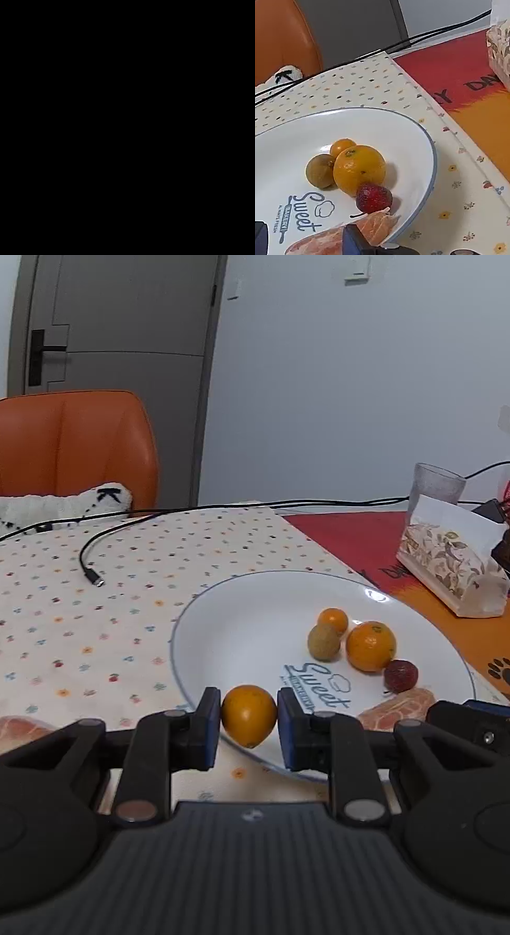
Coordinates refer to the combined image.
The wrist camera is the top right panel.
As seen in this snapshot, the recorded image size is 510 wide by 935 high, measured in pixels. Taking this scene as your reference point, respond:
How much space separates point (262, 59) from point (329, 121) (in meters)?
0.646

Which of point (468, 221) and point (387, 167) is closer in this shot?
point (468, 221)

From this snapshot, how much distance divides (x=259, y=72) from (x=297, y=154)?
658mm

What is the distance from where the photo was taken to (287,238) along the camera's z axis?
23.5 cm

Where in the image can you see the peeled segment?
(316,252)

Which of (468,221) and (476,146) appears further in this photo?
(476,146)

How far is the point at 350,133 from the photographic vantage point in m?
0.309

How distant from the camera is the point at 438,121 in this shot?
330mm

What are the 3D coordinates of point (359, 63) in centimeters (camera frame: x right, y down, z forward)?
(-3.5, -10.3, 55.8)

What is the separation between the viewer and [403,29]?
182.8 centimetres

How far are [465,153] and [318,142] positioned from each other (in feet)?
0.441

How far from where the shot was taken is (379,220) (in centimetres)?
20.2

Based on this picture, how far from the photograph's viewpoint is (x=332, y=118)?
319 millimetres

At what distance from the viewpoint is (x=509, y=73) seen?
0.338m

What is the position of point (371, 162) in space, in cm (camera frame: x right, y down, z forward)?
(-0.8, 2.5, 24.6)

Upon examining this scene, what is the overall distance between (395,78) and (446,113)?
138mm

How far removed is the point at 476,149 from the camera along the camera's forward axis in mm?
275

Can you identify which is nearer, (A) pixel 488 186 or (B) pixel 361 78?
(A) pixel 488 186
